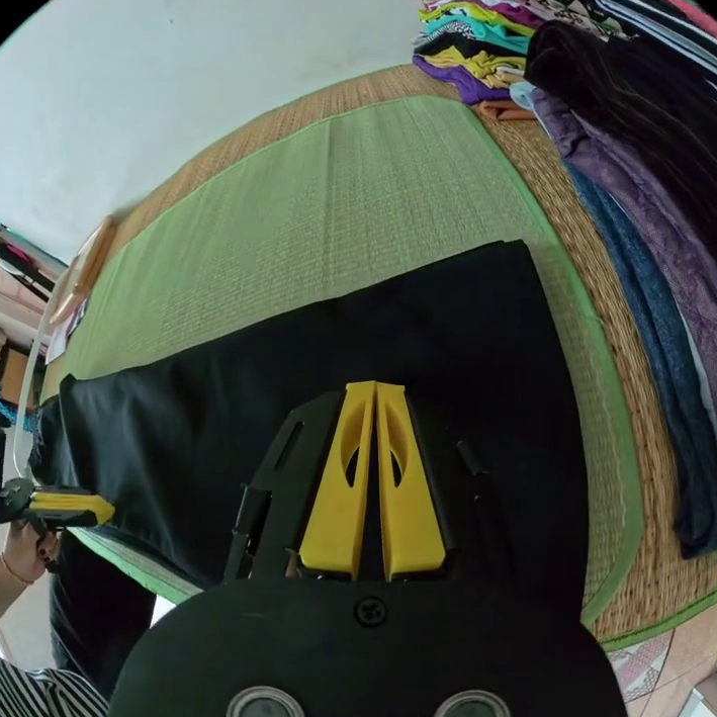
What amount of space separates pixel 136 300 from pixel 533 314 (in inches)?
25.80

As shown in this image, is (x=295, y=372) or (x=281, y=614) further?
(x=295, y=372)

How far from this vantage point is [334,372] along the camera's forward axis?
0.245 m

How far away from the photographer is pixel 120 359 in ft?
1.385

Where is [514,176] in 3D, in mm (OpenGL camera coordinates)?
(181, 226, -279)

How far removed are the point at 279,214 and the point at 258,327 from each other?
197mm

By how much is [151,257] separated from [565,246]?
743 millimetres

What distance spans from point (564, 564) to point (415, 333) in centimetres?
21.1

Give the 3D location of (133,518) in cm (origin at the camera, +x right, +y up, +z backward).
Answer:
(-31.8, -20.7, -28.6)

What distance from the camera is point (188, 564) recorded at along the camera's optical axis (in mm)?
225

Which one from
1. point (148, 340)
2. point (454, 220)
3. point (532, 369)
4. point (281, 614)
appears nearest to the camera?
point (281, 614)

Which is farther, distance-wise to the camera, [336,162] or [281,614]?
[336,162]

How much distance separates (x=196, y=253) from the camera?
443 millimetres

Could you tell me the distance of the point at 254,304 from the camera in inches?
13.01

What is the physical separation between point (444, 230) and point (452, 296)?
9.2 centimetres

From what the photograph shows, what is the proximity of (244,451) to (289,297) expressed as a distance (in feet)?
0.552

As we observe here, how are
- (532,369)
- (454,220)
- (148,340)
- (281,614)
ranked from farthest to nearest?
(148,340)
(454,220)
(532,369)
(281,614)

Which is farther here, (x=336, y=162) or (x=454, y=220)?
(x=336, y=162)

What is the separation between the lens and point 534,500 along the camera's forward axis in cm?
15.5

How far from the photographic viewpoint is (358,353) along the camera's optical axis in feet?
0.802

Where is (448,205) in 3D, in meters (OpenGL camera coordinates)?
(0.097, 0.173, -0.289)

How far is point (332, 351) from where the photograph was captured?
0.836 ft

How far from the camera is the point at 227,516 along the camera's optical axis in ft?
0.765
